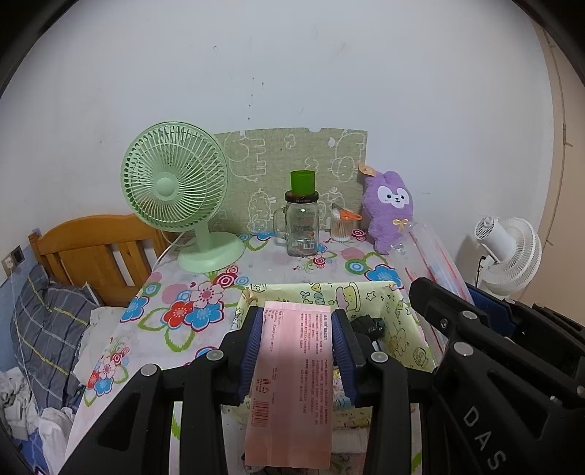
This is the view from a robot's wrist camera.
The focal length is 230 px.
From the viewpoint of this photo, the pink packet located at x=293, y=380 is 10 centimetres away.
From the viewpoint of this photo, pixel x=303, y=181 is 44 centimetres away.
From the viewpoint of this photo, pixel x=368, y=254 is 52 centimetres away.
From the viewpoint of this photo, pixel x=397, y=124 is 49 centimetres away.
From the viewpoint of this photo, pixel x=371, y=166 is 55 centimetres away.
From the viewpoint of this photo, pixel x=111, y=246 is 60 centimetres away.
